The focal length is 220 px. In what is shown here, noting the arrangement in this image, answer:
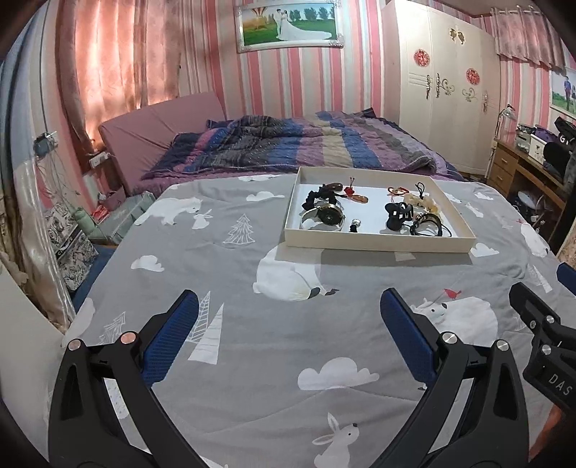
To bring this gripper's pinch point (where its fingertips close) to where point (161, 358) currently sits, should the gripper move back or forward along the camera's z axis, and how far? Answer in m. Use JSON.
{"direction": "back", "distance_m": 0.064}

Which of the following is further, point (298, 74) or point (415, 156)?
point (298, 74)

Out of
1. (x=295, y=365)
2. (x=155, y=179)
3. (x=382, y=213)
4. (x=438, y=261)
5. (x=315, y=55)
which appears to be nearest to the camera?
(x=295, y=365)

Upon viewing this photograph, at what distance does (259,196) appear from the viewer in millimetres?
468

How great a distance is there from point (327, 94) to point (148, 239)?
285.9 cm

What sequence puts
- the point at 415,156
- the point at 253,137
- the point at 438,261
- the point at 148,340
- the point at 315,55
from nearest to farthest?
the point at 148,340 → the point at 438,261 → the point at 415,156 → the point at 253,137 → the point at 315,55

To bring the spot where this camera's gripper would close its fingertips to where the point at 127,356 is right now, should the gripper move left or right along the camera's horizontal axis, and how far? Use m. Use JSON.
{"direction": "left", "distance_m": 0.054}

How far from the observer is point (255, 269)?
12.11 inches

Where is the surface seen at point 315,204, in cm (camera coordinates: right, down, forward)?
(5.4, -4.9, 43.1)

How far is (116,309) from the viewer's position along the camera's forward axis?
0.242m

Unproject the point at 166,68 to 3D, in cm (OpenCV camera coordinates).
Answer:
(-115.2, -152.2, 146.0)

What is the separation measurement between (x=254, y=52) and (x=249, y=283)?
303.2cm

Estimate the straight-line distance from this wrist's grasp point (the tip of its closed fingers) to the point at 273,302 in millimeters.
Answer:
144

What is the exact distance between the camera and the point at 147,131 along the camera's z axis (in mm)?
1378

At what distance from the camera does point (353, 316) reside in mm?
239

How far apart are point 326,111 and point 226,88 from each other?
1389 mm

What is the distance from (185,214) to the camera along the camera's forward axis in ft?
1.424

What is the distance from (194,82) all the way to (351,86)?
1.973 m

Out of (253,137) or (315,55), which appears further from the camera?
(315,55)

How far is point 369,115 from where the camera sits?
248.8cm

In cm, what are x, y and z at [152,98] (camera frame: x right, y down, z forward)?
(-120.0, -116.6, 144.9)

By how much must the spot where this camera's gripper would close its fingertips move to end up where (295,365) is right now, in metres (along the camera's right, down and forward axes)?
(0.008, 0.104, 0.067)

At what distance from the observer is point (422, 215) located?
351 millimetres

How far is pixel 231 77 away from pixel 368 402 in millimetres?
3249

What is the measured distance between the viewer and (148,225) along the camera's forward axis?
409 millimetres

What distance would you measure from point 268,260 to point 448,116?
2.811 m

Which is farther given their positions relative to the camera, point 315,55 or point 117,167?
point 315,55
